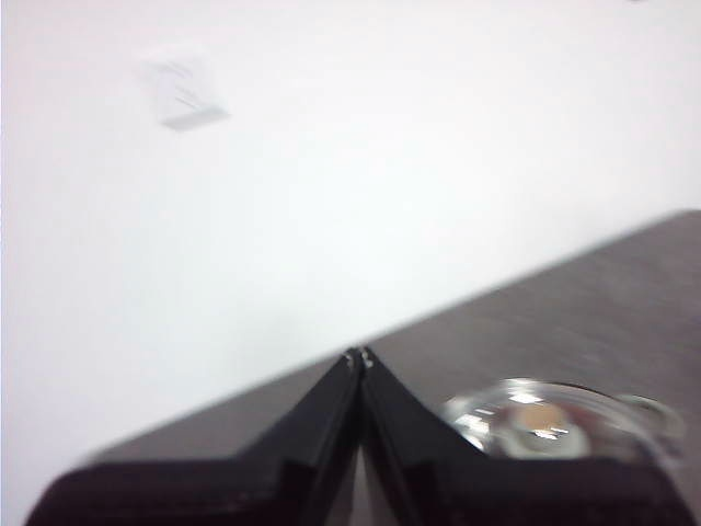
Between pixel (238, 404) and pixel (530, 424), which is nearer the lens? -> Pixel (530, 424), by the look of it.
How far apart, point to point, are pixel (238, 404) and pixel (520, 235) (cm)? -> Around 63.3 centimeters, point to point.
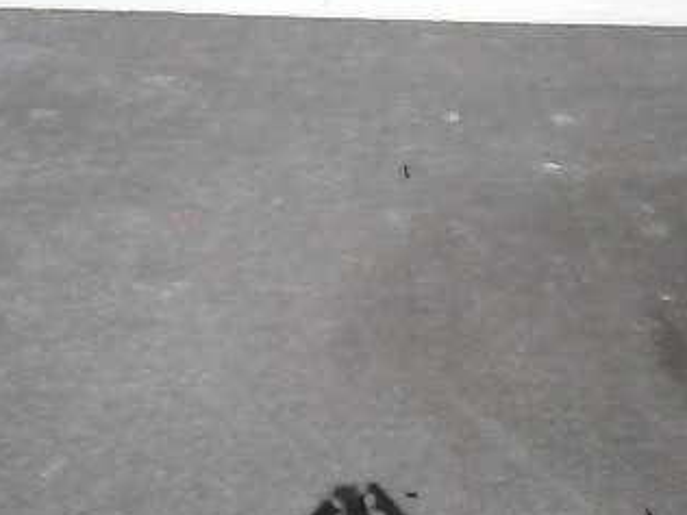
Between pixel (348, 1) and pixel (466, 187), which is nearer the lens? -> Pixel (466, 187), by the look of it.
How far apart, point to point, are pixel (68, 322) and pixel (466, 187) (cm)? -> Around 21.1 centimeters, point to point.
